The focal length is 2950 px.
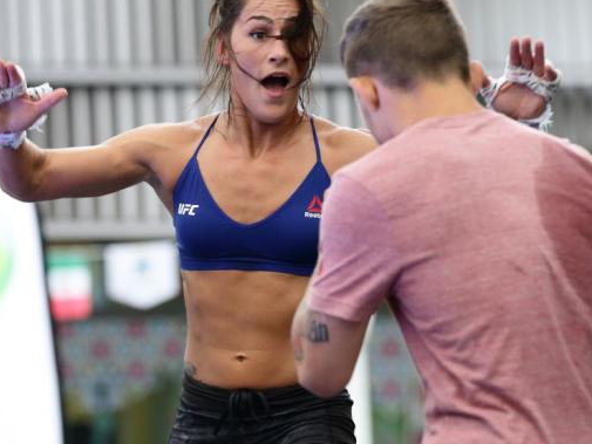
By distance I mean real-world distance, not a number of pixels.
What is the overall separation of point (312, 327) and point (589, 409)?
19.1 inches

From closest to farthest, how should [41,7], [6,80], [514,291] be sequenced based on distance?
[514,291] < [6,80] < [41,7]

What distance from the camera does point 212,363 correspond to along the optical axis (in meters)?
6.46

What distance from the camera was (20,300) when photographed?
9.57m

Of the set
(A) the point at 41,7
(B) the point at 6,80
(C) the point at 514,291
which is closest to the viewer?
(C) the point at 514,291

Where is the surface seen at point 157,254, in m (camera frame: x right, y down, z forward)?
(-0.73, 0.17, 15.56)

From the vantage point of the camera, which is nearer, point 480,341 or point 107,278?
point 480,341

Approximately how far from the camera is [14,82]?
6.27 metres

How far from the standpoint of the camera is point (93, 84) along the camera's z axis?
50.9ft

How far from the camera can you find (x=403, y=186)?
4491 millimetres

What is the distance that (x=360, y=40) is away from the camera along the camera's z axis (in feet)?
15.7

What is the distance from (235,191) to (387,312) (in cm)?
1074

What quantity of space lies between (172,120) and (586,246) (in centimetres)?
1090

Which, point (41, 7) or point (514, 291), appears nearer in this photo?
point (514, 291)

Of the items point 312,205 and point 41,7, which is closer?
point 312,205

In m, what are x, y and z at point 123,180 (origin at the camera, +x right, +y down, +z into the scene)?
(-0.38, -0.09, 6.56)

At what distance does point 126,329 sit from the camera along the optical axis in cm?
1693

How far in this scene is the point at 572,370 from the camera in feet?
14.5

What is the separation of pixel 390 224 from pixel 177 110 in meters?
11.2

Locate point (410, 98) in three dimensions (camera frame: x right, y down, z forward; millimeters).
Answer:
(184, -197, 4709)

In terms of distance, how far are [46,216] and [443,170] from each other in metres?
11.3

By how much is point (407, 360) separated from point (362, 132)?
10.6 meters

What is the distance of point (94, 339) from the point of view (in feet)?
55.7
